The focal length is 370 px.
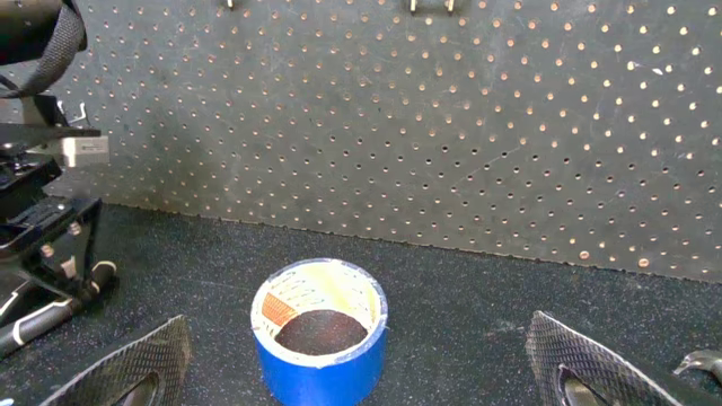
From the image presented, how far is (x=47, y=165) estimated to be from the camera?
0.24 metres

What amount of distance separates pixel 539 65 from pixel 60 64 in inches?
13.28

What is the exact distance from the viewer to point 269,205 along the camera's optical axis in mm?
400

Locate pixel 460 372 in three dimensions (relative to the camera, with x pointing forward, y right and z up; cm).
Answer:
(24.4, 6.6, -11.0)

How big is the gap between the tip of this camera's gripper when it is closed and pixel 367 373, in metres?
0.14

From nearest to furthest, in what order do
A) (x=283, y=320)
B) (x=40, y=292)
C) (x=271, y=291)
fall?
(x=271, y=291) < (x=283, y=320) < (x=40, y=292)

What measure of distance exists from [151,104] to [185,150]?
55 mm

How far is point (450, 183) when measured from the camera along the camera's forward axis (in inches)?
13.30

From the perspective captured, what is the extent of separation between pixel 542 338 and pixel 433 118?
0.25 metres

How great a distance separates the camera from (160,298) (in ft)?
1.01

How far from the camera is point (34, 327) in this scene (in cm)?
26.9

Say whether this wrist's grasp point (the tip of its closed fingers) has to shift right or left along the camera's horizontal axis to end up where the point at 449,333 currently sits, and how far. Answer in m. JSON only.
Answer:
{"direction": "right", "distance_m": 0.065}

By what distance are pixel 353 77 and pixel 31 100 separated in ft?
0.80

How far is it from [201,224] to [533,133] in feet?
1.12

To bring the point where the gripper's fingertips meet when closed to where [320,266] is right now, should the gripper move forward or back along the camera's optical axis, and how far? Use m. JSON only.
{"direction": "forward", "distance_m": 0.163}

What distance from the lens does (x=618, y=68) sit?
0.27 m

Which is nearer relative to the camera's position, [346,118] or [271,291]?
[271,291]

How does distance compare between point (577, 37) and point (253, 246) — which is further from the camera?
point (253, 246)

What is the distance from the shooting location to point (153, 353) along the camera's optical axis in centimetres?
7.9

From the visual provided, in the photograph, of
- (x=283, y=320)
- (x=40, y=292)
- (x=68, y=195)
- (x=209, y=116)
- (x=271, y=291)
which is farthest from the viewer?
(x=68, y=195)

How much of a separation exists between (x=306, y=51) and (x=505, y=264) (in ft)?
0.86

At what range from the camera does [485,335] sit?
27.0 cm

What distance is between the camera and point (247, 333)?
278mm

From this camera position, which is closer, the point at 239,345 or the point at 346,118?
the point at 239,345

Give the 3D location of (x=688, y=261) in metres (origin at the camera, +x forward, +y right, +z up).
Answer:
(0.318, 0.285, -0.047)

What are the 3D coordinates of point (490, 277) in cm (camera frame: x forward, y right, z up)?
(32.5, 11.4, -6.3)

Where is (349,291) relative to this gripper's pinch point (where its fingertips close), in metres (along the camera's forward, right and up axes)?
(0.172, -0.009, -0.033)
